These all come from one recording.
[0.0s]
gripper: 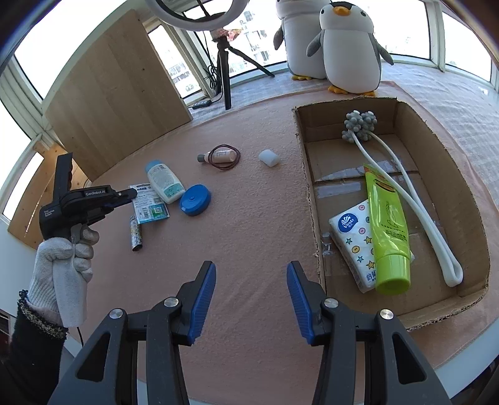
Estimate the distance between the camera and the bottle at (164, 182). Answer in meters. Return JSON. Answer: {"result_m": 0.306}
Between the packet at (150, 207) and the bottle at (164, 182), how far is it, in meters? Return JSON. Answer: {"result_m": 0.049}
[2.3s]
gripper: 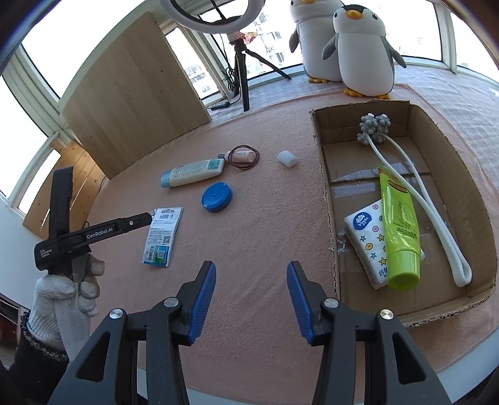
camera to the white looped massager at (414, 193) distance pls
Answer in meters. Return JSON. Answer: {"result_m": 0.154}
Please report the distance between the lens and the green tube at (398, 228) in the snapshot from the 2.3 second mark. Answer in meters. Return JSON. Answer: {"result_m": 0.125}
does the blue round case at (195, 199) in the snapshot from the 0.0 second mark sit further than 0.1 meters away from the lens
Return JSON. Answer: {"result": true}
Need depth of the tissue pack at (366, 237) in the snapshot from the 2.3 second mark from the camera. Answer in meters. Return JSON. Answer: {"result_m": 0.149}
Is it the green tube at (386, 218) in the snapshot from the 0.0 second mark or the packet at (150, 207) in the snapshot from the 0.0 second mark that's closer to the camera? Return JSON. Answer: {"result": "green tube"}
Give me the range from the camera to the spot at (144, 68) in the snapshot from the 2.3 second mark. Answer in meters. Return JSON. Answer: {"result_m": 0.352}
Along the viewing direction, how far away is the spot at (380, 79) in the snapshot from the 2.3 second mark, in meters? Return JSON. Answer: {"result_m": 0.234}
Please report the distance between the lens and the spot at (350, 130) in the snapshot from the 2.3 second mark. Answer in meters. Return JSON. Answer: {"result_m": 0.235}
